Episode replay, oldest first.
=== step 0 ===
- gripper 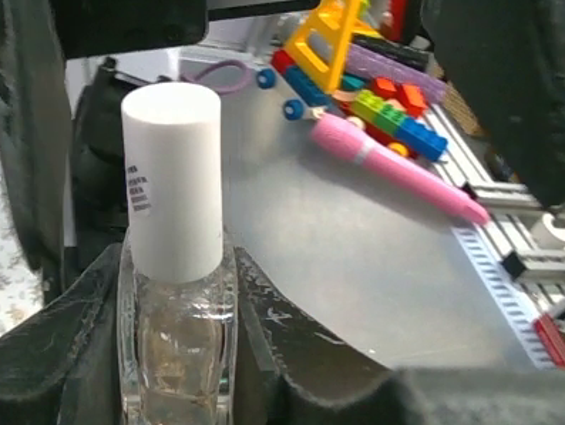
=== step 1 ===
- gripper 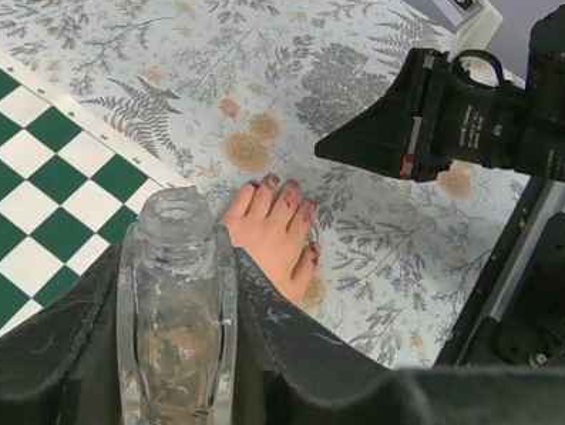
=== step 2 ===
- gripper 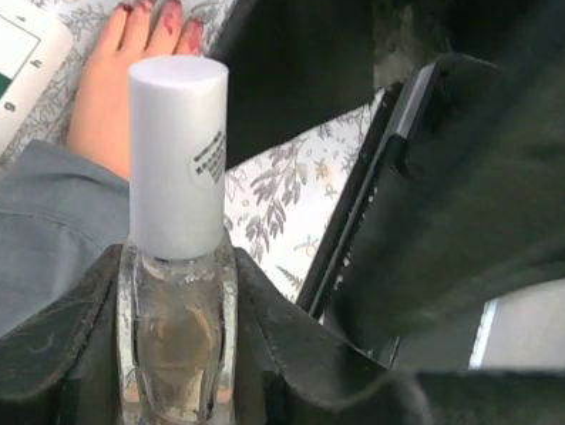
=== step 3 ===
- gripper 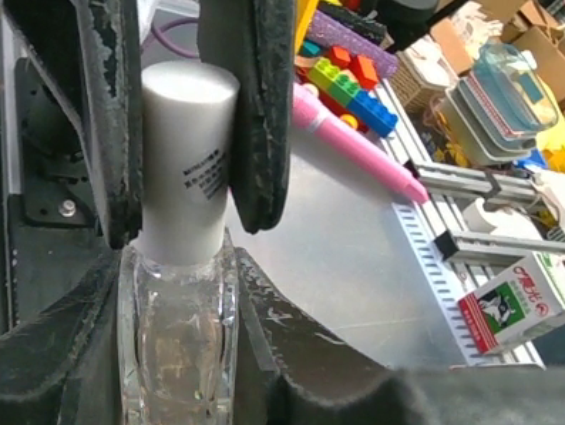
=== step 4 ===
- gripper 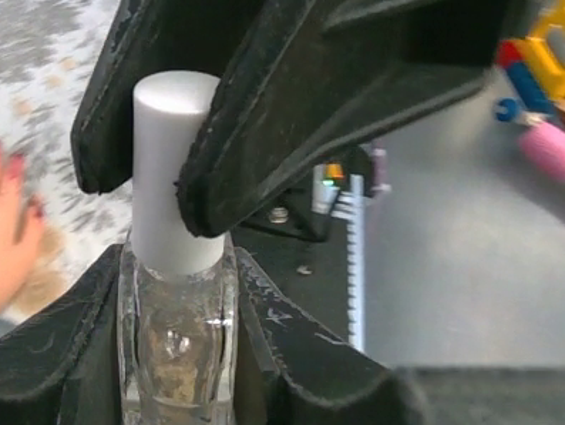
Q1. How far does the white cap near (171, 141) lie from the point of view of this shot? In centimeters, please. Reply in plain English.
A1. Looks like 9.0 cm.

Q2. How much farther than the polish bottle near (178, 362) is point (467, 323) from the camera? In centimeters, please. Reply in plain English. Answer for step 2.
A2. 38.4 cm more distance.

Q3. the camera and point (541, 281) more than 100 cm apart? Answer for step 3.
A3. no

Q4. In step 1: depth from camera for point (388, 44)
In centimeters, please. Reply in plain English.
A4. 74.8 cm or so.

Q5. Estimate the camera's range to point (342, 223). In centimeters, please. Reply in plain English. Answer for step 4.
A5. Approximately 57.7 cm.

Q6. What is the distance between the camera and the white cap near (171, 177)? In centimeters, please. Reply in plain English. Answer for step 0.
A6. Close to 9.1 cm.

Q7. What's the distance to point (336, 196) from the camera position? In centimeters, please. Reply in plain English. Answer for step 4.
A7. Estimated at 59.6 cm.

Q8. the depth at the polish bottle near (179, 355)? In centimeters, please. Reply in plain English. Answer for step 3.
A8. About 10.8 cm.

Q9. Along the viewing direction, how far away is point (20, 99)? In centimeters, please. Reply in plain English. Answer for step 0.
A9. I'd estimate 9.8 cm.

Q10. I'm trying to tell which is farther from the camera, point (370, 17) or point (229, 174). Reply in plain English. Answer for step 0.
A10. point (370, 17)

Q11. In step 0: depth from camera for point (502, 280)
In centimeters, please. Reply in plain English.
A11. It's 74.7 cm away.

